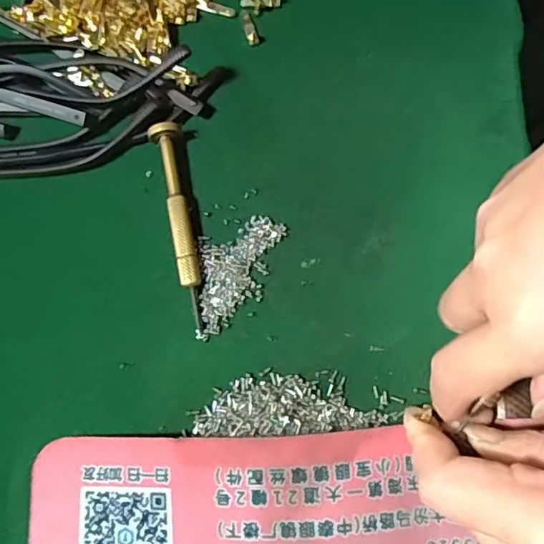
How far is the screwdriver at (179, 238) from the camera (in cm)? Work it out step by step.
Edges: (164, 121), (197, 329)
True size across the view ≈ 9.4 cm
Apparent size = √((197 - 164)² + (329 - 121)²) = 211 px
Focal length ≈ 550 px
Depth = focal length × true size / apparent size = 550 × 9.4 / 211 = 24.5 cm
